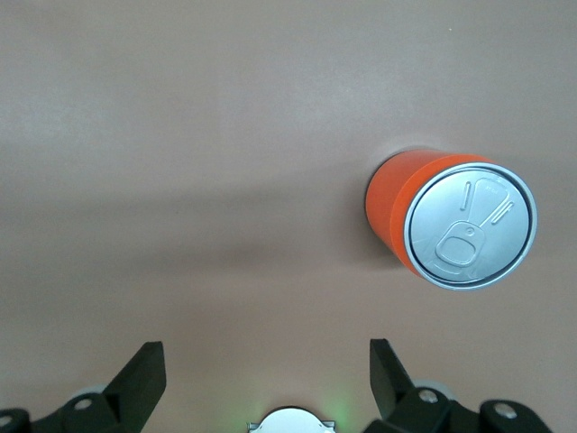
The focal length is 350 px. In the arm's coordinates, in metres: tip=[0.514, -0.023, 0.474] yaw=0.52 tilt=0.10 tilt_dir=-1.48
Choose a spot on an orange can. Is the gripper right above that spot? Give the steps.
Orange can: pixel (455, 214)
Spot straight below the gripper: (293, 194)
Gap right in the picture ≈ 0.219 m
Gap up in the picture ≈ -0.001 m
Picture right, in the arm's axes = (cos(yaw), sin(yaw)) = (cos(0.52), sin(0.52)) = (0.868, 0.497)
Picture up, in the arm's axes = (-sin(yaw), cos(yaw)) = (-0.497, 0.868)
Move = gap right × picture right + gap up × picture up = 0.219 × (0.868, 0.497) + (-0.001) × (-0.497, 0.868) = (0.191, 0.108) m
New position = tip + move = (0.514, -0.023) + (0.191, 0.108) = (0.705, 0.085) m
Distance to move = √(0.191² + 0.108²) = 0.219 m
Lined up (within 0.02 m)? 0.219 ≥ 0.02, so no
